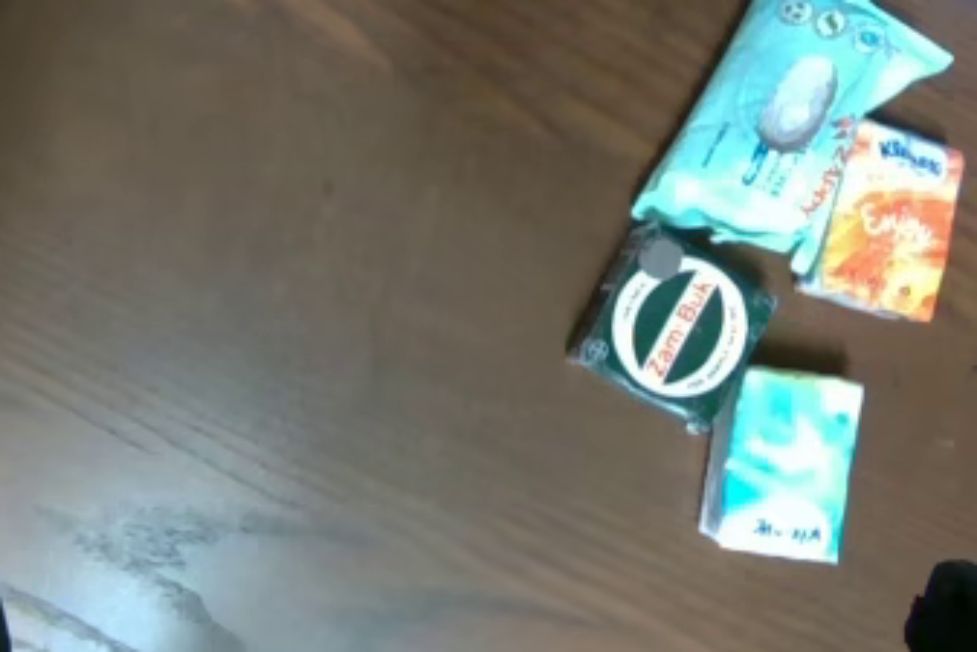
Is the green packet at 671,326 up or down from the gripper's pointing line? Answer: down
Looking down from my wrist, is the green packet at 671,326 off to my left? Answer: no
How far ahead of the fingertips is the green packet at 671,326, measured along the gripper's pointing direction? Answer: 10.3 in
